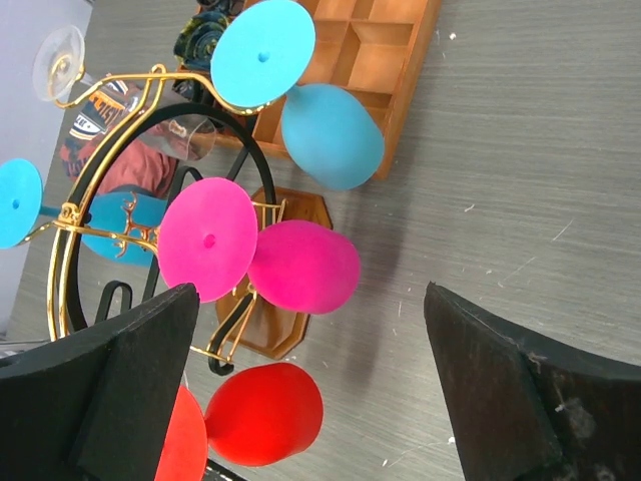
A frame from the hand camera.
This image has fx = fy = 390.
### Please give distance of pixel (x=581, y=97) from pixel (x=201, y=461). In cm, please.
Straight-line distance, pixel (x=581, y=97) to pixel (x=201, y=461): 47.0 cm.

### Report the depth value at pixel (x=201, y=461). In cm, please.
Pixel (x=201, y=461) appears at a camera distance of 21.1 cm.

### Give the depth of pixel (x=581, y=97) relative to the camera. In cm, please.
In this image, the depth of pixel (x=581, y=97) is roughly 40.0 cm.

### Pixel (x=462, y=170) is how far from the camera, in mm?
In camera coordinates, pixel (x=462, y=170) has a depth of 441 mm.

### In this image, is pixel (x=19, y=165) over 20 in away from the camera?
No.

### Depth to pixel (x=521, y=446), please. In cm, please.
The estimated depth of pixel (x=521, y=446) from the camera is 8.0 cm.

